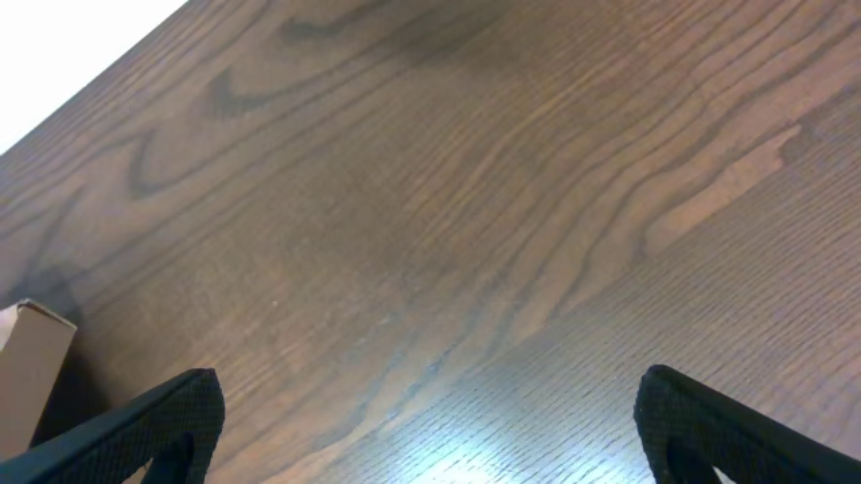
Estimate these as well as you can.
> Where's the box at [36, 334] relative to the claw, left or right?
I'd say left.
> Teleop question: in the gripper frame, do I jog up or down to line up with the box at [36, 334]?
You'd move down.
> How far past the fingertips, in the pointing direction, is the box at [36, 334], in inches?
6.9 inches ahead.
